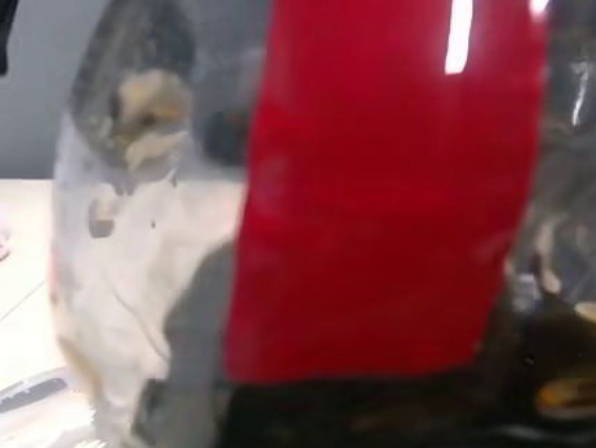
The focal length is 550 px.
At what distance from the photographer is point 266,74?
10.1 centimetres

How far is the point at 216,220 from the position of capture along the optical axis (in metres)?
0.112

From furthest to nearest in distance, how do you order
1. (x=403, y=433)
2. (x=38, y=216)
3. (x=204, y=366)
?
(x=38, y=216) → (x=204, y=366) → (x=403, y=433)

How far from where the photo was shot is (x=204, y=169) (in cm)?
11.9

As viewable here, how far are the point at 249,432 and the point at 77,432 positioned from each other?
0.628 feet

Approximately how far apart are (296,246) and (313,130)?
0.020 metres

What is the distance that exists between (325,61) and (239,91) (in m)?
0.021

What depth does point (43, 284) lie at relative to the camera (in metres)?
0.459

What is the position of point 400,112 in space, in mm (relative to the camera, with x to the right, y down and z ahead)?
(17, -18, 92)

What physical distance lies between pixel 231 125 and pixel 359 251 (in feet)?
0.120

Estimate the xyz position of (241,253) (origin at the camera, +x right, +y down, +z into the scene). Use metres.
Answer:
(-0.010, 0.006, 0.102)

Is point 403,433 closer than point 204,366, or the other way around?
point 403,433

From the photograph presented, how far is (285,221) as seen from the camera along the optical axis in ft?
0.315

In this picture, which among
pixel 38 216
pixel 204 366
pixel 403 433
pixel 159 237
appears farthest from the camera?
pixel 38 216

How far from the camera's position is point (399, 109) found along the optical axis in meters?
0.092

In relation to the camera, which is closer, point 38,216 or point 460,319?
point 460,319

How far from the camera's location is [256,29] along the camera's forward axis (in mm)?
104

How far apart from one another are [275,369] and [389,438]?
26mm

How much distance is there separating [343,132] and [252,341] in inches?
1.57

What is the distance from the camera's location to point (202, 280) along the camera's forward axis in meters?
0.114

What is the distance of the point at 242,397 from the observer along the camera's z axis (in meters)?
0.087

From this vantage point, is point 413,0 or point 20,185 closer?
point 413,0

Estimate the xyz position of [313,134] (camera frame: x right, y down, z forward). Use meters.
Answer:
(0.003, -0.015, 0.094)
